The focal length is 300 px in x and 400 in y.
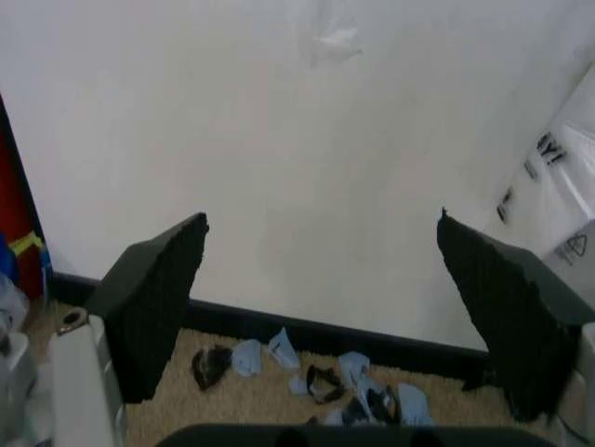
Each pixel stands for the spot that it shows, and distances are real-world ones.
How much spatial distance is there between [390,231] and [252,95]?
0.237 meters

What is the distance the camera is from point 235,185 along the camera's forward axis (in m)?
0.427

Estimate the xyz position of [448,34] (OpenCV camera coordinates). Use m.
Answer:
(0.170, -0.160, 0.336)

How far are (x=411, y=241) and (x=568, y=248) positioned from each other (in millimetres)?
170

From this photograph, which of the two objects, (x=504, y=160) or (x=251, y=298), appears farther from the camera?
(x=251, y=298)

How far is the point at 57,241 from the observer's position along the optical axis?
0.492 meters

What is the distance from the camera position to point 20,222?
49.1cm

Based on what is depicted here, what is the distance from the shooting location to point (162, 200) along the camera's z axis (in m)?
0.446

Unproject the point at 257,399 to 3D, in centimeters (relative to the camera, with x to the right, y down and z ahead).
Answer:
(-6.1, 19.7, 44.9)

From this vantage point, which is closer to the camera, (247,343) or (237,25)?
(237,25)

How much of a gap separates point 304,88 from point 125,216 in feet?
1.027

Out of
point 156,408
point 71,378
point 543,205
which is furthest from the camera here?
point 156,408

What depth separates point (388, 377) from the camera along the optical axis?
0.499 meters

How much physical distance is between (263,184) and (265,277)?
120mm

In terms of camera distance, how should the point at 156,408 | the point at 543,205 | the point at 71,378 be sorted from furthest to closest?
the point at 156,408
the point at 543,205
the point at 71,378

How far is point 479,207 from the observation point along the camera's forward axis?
0.406 m

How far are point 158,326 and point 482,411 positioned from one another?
558mm

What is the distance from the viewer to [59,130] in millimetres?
417

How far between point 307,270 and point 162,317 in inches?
15.18

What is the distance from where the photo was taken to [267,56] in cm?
36.0

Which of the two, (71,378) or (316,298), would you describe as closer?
(71,378)

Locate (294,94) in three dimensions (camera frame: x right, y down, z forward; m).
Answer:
(-0.004, -0.121, 0.374)

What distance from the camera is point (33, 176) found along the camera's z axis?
448 millimetres
